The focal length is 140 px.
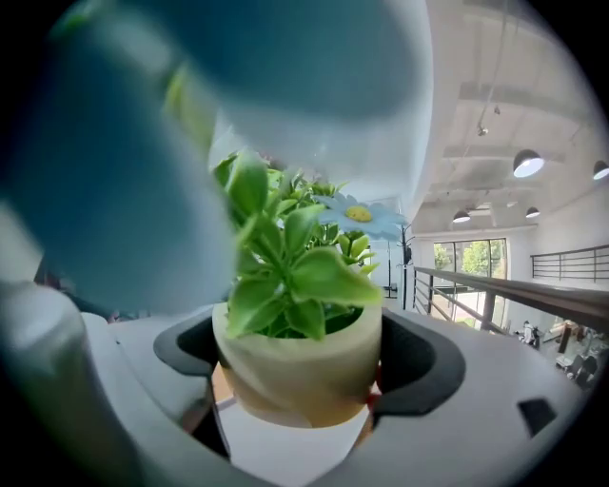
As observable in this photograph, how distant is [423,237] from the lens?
4522 mm

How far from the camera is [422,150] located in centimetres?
116.5

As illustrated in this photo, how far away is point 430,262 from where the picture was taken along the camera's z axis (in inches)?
175.00

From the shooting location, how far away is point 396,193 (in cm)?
252.6

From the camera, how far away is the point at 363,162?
2.95 meters

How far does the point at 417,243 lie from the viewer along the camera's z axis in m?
4.74

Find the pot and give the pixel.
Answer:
[297,366]

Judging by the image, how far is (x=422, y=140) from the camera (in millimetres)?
1079

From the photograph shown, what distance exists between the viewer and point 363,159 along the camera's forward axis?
2.96 m
